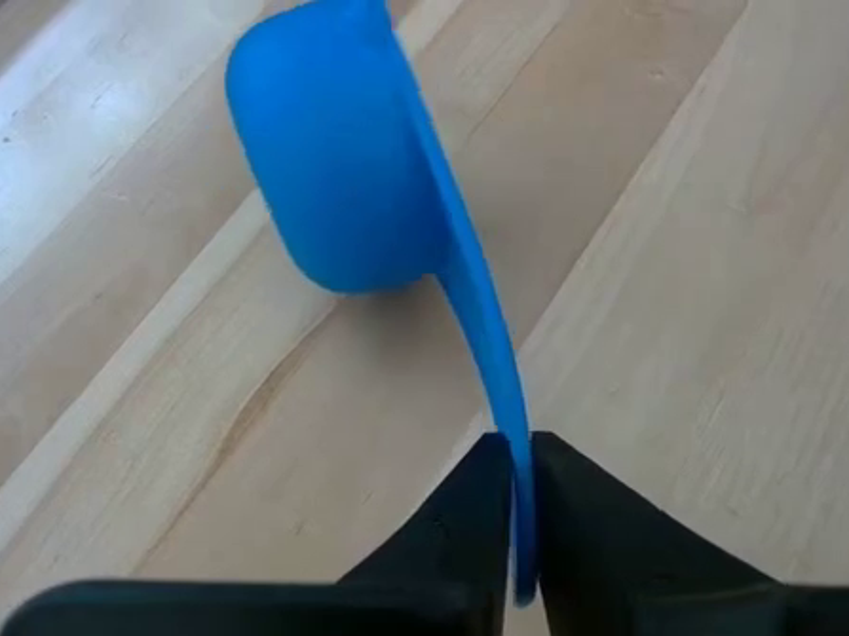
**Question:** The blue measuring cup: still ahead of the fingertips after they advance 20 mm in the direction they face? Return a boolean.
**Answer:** True

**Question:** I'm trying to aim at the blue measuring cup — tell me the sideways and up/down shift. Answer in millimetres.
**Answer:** Left: 36 mm; up: 56 mm.

